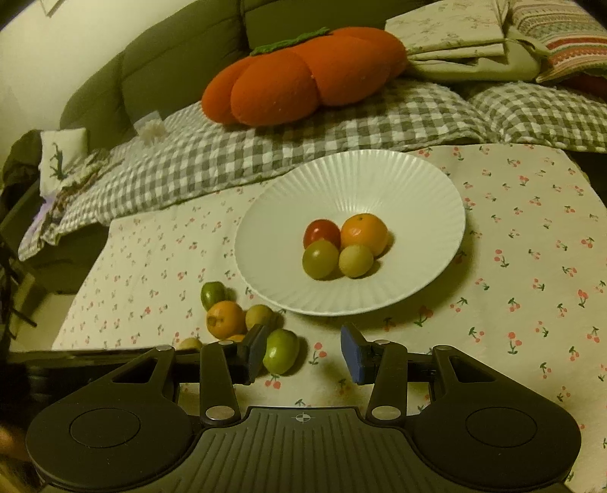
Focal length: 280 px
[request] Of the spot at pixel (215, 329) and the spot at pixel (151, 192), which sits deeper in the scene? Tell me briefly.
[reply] The spot at pixel (151, 192) is further.
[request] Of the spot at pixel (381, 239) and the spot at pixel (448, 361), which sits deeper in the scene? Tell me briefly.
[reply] The spot at pixel (381, 239) is further.
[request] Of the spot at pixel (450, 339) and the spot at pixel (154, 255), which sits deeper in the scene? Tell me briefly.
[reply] The spot at pixel (154, 255) is further.
